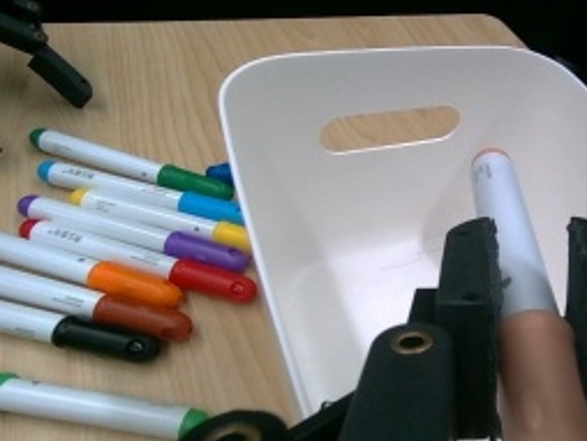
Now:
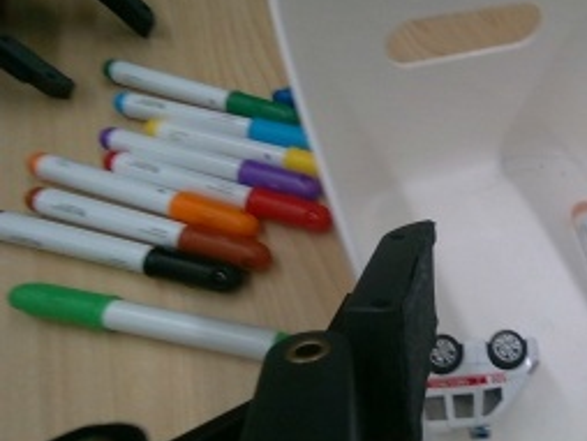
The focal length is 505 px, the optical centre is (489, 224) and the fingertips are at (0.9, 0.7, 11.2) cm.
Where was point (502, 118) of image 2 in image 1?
[424, 202]
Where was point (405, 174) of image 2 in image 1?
[331, 248]
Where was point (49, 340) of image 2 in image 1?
out of view
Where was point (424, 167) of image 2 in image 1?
[349, 243]
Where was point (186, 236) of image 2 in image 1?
[103, 306]
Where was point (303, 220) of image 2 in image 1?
[228, 291]
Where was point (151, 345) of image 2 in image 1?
[50, 426]
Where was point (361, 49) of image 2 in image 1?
[298, 139]
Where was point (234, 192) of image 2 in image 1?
[159, 263]
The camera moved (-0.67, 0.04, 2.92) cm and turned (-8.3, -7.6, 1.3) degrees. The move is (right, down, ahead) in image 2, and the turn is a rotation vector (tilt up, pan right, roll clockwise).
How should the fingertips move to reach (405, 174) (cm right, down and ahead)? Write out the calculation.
In image 1: (331, 248)
Lens distortion: small
Corrected for the turn = (331, 248) rotated by (8.3, 7.6, -1.3) degrees = (401, 178)
Disparity in x = 401 - 405 = -4 px, too small to triangulate
Depth ≈ 30.1 cm
Right of the camera = (x - centre x) * depth / focal length = (405 - 489) * 30.1 / 505 = -5.0 cm
Down from the camera = (y - centre y) * depth / focal length = (174 - 224) * 30.1 / 505 = -3.0 cm
Offset = (right, down, depth) - fingertips = (-5.0, -3.0, 30.1) - (0.9, 0.7, 11.2) = (-5.9, -3.7, 18.9) cm
Between the fingers? no
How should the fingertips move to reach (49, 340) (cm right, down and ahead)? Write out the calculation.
In image 1: out of view, so can't triangulate
Depth ≈ 23.8 cm
Right of the camera ≈ -21.0 cm
Down from the camera ≈ 5.6 cm
Offset = (right, down, depth) - fingertips = (-21.0, 5.6, 23.8) - (0.9, 0.7, 11.2) = (-21.9, 4.9, 12.6) cm
Between the fingers? no
